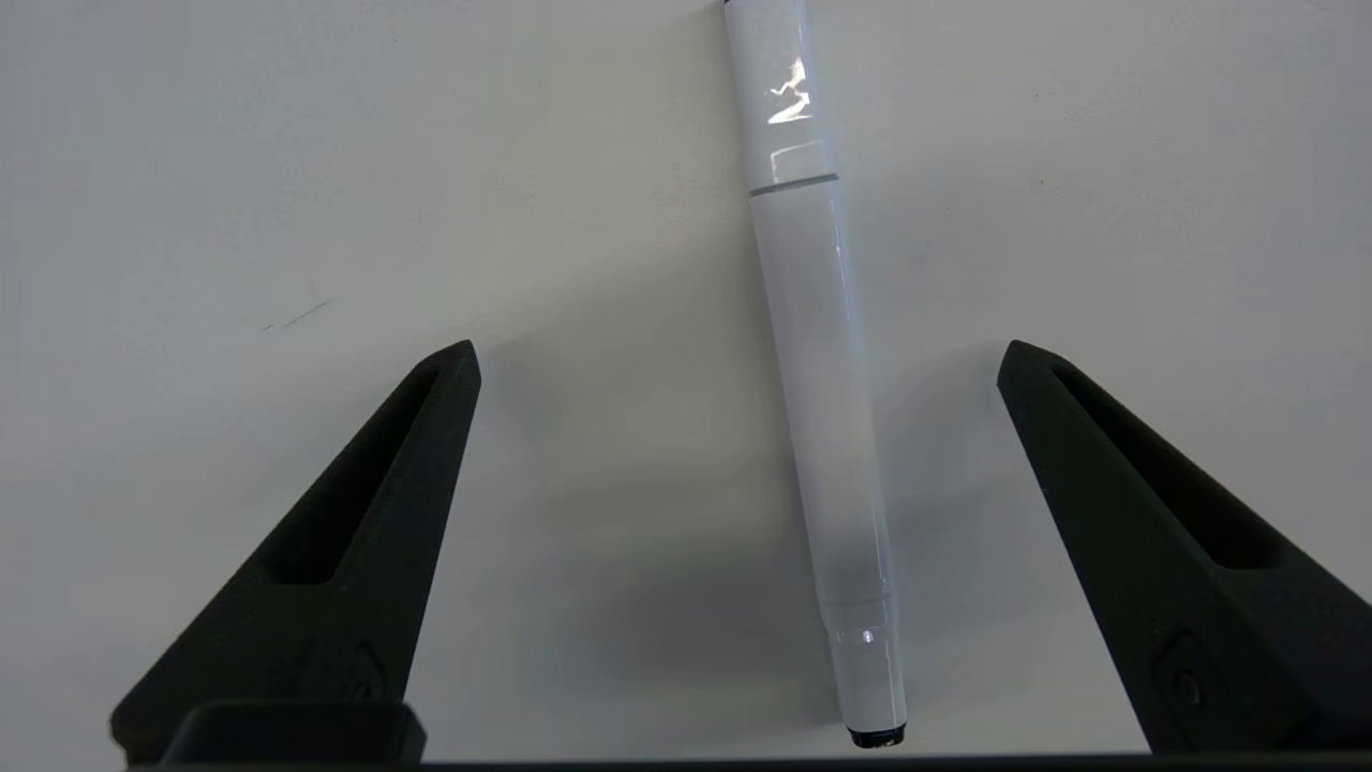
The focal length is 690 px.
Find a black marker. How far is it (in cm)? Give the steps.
Position in the image: (820, 407)
Endpoints: (780, 377), (866, 363)
Apparent span = sqrt((866 - 780)^2 + (377 - 363)^2) = 87 px
Actual span ≈ 1.7 cm
Depth = focal length * actual span / apparent span = 690 * 1.7 / 87 = 13.5 cm
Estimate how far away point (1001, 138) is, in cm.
13.1
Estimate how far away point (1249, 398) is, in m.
0.138
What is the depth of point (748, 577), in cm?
15.3
